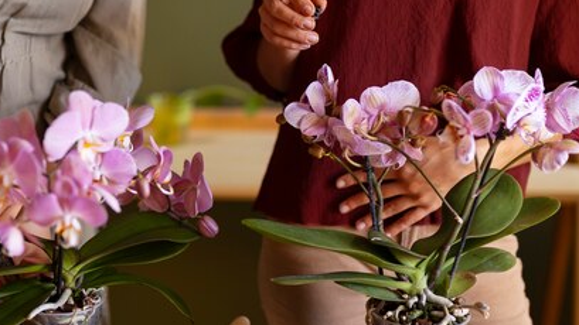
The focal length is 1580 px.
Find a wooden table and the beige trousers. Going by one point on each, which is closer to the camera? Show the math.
Wooden table: pixel (568, 185), depth ≈ 325.4 cm
Beige trousers: pixel (348, 307), depth ≈ 215.2 cm
Compare the depths: 215.2 < 325.4
Closer: beige trousers
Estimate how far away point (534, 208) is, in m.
1.840
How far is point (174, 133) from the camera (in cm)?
355.1
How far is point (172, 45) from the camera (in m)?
3.741
